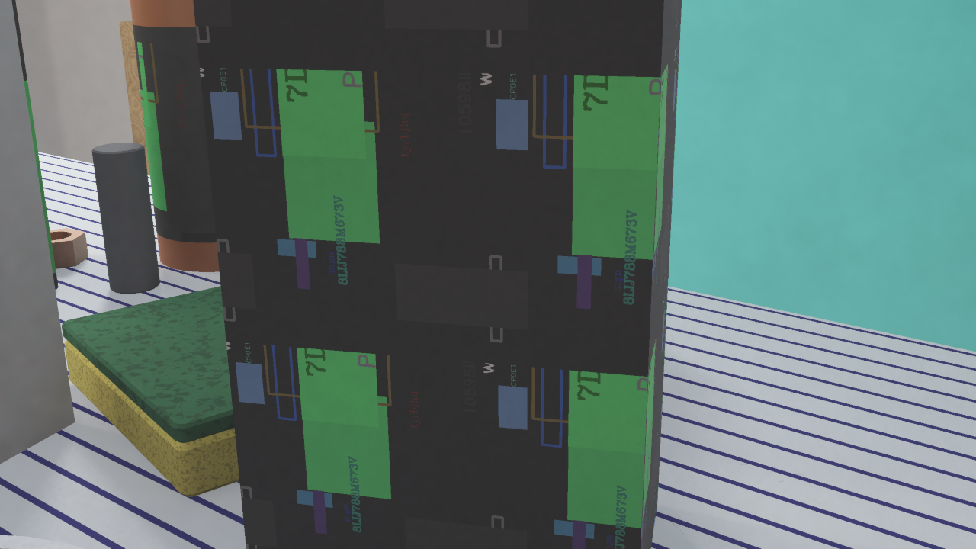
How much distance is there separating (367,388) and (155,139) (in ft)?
1.009

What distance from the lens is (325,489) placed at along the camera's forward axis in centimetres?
24.2

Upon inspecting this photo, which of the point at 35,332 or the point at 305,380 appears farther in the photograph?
the point at 35,332

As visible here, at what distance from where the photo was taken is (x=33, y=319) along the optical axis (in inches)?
13.00

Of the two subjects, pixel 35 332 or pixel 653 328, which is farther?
pixel 35 332

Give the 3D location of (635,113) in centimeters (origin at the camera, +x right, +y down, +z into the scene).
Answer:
(2.8, -3.1, 19.9)

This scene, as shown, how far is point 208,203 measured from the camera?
1.625 ft

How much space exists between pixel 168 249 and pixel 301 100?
32.1 centimetres

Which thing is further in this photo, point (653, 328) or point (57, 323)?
point (57, 323)

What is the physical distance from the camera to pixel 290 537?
24.9 centimetres

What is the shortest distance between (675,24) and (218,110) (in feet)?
0.339

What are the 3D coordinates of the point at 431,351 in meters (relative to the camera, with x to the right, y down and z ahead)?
(-0.012, 0.017, 0.225)

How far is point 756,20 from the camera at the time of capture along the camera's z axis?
0.665 metres

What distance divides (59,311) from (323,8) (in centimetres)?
30.2

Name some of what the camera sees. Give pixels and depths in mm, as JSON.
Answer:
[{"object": "cylinder", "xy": [126, 216], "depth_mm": 465}]

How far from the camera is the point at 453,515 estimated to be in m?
0.236

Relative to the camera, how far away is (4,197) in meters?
0.314

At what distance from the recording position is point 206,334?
14.24 inches
